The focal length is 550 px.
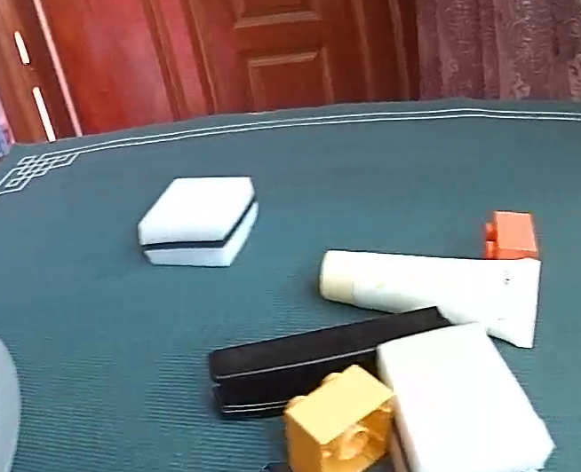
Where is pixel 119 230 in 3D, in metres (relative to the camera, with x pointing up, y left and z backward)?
(0.005, 0.112, -0.347)

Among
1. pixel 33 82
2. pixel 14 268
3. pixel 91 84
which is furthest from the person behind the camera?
pixel 91 84

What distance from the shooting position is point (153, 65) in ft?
3.713

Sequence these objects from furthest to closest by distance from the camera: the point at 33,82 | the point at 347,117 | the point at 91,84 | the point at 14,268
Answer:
the point at 91,84
the point at 33,82
the point at 347,117
the point at 14,268

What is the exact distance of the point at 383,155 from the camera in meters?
0.407

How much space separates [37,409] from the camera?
21.1cm

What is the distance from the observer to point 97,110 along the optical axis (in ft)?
3.910

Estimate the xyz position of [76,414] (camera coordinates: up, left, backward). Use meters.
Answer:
(-0.075, 0.088, -0.207)

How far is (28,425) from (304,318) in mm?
133

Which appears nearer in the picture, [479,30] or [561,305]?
[561,305]

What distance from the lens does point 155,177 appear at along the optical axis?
1.371ft

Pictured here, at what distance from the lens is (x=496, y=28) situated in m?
0.596

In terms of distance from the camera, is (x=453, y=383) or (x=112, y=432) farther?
(x=112, y=432)

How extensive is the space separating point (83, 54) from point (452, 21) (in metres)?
0.818

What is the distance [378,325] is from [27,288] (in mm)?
210

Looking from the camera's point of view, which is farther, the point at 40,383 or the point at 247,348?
the point at 40,383

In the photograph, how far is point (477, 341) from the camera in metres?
0.191

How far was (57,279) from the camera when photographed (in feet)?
0.990

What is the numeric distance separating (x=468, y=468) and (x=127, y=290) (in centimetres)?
20.1

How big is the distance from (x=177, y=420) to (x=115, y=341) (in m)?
0.065

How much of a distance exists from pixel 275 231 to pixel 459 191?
12.8 centimetres

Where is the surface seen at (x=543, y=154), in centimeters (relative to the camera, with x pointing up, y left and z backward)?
(6.9, -20.2, -39.4)

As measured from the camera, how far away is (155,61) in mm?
1127
